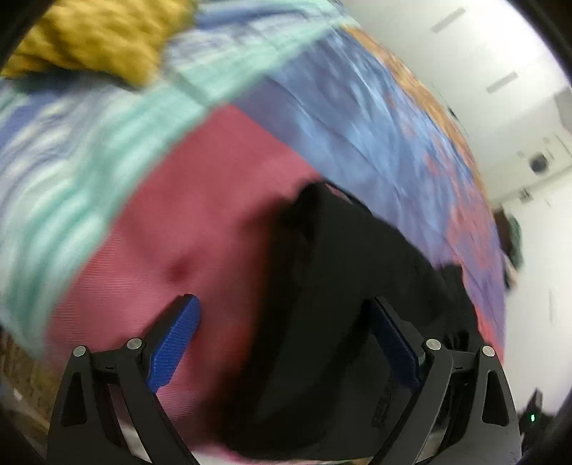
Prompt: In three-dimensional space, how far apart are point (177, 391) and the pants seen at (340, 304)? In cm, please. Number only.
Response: 9.6

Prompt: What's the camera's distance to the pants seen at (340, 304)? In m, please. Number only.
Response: 0.108

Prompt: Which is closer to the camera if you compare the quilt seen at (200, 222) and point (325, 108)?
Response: quilt seen at (200, 222)

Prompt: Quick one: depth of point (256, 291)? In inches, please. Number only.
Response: 4.5

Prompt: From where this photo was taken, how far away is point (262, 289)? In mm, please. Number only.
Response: 115

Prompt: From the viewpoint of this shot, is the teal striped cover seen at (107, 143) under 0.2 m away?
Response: yes

